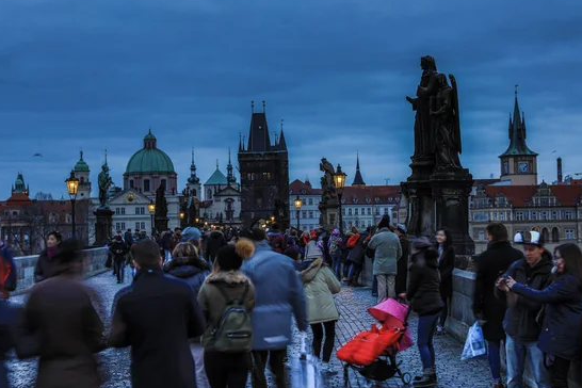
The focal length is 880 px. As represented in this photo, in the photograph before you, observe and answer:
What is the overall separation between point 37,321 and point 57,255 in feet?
1.71

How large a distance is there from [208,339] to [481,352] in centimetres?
354

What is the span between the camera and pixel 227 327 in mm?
6815

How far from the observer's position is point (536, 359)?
7.54 m

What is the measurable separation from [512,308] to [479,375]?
2455 millimetres

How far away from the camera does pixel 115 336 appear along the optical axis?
5.83 metres

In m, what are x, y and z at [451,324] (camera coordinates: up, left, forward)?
(-1.99, -2.45, 13.41)

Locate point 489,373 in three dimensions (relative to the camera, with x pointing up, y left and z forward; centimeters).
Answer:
(-210, -232, 1026)

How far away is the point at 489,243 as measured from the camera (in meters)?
9.16

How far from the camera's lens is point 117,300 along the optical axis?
5.99 metres

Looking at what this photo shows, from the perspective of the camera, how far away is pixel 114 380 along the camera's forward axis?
10.3 metres

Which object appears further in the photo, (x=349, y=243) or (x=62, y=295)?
(x=349, y=243)

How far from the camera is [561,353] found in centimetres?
701

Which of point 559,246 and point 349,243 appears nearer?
point 559,246

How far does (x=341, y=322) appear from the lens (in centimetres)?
1529

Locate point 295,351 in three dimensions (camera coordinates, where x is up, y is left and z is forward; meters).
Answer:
(-2.18, -0.07, 12.16)

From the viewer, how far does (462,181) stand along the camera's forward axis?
16.2 metres

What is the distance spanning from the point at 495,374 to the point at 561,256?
2.57 m

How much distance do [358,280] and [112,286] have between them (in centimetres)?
726

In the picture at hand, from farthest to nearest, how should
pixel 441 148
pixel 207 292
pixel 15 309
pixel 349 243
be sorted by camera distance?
pixel 349 243 > pixel 441 148 > pixel 207 292 > pixel 15 309

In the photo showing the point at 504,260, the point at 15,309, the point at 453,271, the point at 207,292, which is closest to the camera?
the point at 15,309

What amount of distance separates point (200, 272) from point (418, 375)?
3.08 meters
